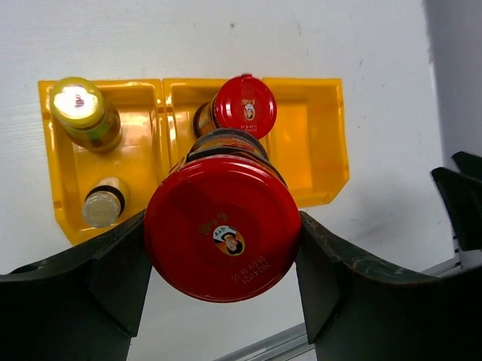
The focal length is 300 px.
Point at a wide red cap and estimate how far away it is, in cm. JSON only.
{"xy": [223, 221], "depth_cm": 12.0}
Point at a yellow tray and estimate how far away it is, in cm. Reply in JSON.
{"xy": [138, 162], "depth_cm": 39.2}
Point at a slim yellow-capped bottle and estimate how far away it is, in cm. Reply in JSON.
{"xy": [89, 119], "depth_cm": 20.4}
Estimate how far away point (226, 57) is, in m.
0.427
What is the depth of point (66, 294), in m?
0.071
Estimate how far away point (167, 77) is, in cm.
40.2
